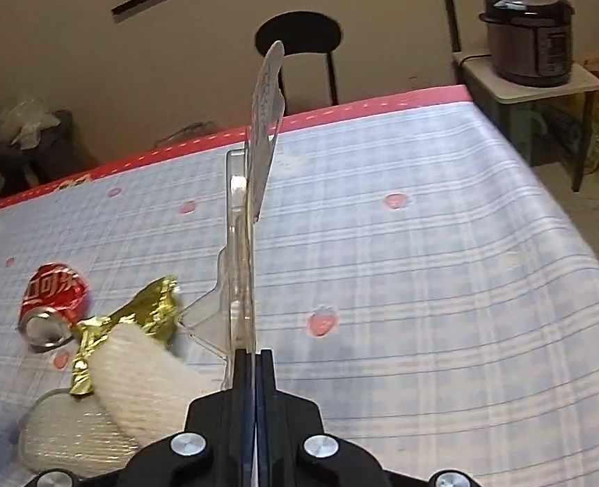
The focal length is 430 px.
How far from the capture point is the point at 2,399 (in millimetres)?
395

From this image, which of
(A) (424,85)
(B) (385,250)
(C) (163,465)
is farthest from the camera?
(A) (424,85)

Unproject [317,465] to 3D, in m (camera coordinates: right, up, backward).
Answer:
(0.004, -0.043, -0.075)

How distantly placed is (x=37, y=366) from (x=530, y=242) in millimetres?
534

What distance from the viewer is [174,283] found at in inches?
17.29

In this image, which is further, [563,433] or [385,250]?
[385,250]

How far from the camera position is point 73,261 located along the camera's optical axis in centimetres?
54.5

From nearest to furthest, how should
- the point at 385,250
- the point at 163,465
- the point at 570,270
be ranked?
1. the point at 163,465
2. the point at 570,270
3. the point at 385,250

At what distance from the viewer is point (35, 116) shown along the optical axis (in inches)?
45.79

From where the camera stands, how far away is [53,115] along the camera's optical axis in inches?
47.40

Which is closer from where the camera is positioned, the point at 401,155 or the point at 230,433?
the point at 230,433

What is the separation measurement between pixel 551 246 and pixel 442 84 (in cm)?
130.7

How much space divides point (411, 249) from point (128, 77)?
4.222ft

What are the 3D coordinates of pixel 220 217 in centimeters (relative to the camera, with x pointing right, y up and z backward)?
(-9.6, 3.2, -51.6)

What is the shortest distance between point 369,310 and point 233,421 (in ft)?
0.93

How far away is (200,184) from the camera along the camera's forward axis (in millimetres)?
580

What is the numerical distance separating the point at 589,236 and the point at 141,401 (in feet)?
4.54

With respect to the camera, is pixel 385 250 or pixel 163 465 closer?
pixel 163 465

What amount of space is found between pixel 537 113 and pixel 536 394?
4.376ft

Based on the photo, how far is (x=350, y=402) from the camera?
308 mm

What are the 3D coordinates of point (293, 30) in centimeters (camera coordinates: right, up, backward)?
(-0.4, 53.3, -98.0)

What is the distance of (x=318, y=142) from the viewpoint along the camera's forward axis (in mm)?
569

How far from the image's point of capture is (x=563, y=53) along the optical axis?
943mm
